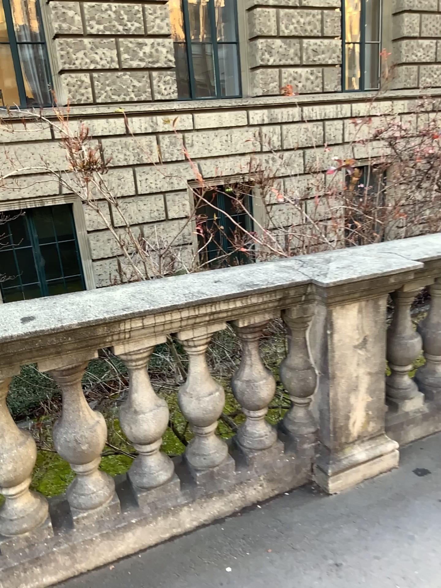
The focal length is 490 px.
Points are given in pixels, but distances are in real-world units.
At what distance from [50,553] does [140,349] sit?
0.83m

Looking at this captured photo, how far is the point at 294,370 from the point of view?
7.33ft

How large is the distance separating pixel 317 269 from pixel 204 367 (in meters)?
0.62

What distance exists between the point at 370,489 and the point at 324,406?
17.9 inches

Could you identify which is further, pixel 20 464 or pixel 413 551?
pixel 413 551

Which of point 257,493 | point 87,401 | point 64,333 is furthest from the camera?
point 257,493

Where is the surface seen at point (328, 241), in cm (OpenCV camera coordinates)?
(52, -22, 232)

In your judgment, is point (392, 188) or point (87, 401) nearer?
point (87, 401)

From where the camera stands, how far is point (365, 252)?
223cm

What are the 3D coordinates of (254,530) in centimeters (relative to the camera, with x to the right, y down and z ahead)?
(15, 102, 203)

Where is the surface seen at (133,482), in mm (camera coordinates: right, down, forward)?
(-346, 780, 1944)

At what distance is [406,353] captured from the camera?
97.4 inches

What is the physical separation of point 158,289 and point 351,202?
1.21 m

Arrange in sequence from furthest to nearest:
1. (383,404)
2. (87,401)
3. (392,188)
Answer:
(392,188)
(383,404)
(87,401)

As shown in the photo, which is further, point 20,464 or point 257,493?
point 257,493

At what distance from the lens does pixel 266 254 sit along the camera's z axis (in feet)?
8.02

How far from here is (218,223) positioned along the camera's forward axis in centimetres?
278

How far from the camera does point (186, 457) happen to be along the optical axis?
6.94 feet

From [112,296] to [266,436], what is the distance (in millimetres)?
992

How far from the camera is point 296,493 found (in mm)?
2244

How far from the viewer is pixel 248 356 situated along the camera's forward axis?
6.80 ft

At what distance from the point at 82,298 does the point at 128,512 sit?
0.89 m

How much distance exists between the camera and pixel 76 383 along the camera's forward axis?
5.84 feet
